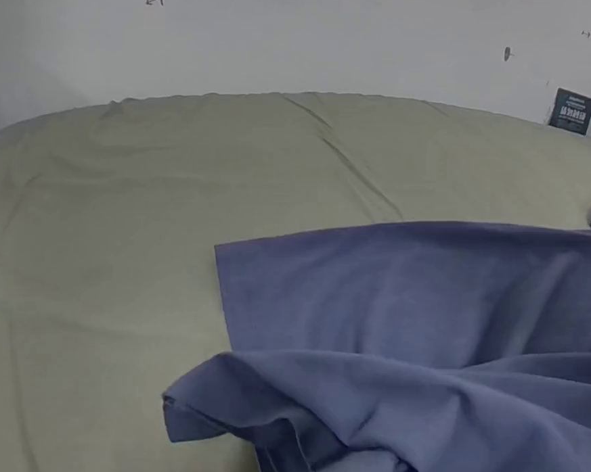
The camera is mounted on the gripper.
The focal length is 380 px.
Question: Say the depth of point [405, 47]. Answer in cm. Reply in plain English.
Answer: From the lens, point [405, 47] is about 99.5 cm away.

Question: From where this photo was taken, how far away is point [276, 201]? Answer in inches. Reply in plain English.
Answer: The distance from the camera to point [276, 201] is 16.1 in.

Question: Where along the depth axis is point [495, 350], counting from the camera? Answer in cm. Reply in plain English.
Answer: The z-distance from the camera to point [495, 350] is 20.7 cm.

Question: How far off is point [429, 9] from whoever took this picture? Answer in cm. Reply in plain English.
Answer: Relative to the camera, point [429, 9] sits at a depth of 93.5 cm.

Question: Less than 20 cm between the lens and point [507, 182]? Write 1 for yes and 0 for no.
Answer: 0

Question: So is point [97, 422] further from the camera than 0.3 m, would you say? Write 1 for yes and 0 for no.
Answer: 0

